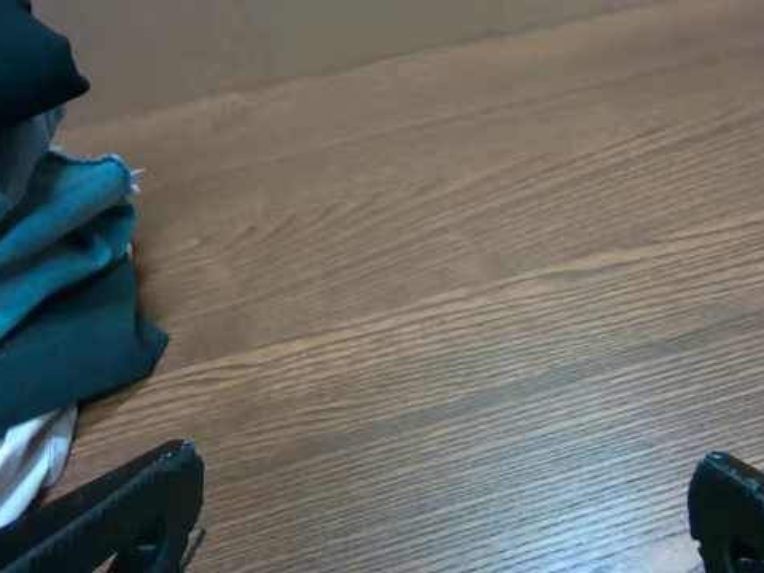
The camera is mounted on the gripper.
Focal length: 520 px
Question: Relative to my fingertips, how far to the side is the blue cloth located at (x=61, y=236)?
A: left 0.209 m B: right 0.209 m
Answer: A

Question: how far to the black garment located at (x=83, y=349) from the fingertips
A: 0.419 m B: 0.147 m C: 0.248 m
Answer: C

Question: Would the hand remain short of the blue cloth located at (x=61, y=236) following a 0.4 m forward move along its axis?
A: No B: Yes
Answer: A

